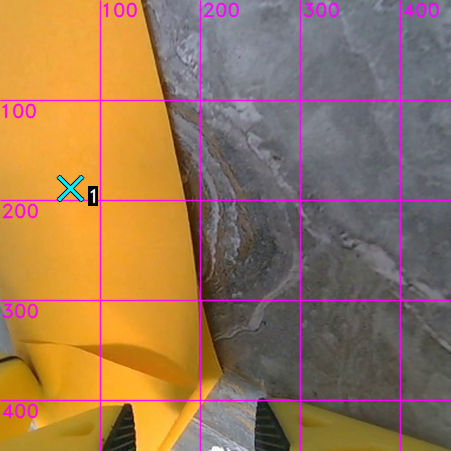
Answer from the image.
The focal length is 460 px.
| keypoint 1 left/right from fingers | left: 0.031 meters |
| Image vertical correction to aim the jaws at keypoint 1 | up |
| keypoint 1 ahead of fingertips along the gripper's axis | 0.042 meters |
